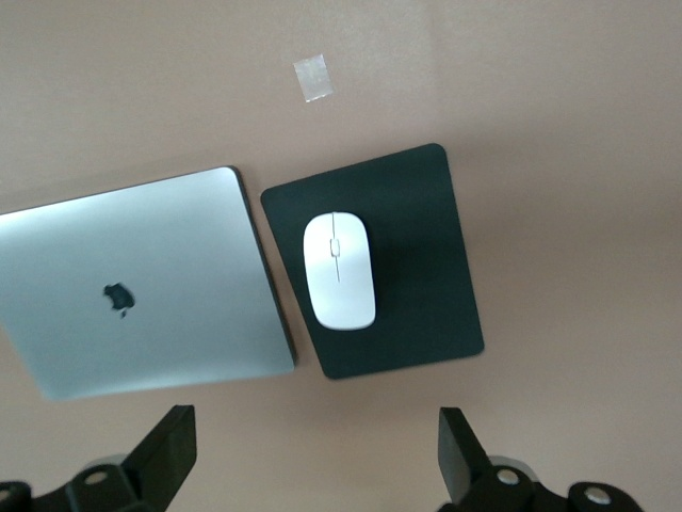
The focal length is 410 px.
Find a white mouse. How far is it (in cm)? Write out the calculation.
Pixel: (335, 237)
Opposite edges: (331, 212), (345, 330)
Span in pixels = sqrt((345 - 331)**2 + (330 - 212)**2) = 119 px
True span ~ 11.1 cm
Depth = focal length * true span / span in pixels = 410 * 11.1 / 119 = 38.2 cm
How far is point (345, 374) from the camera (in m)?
0.43
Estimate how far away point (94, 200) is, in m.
0.37
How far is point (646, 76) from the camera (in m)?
0.30
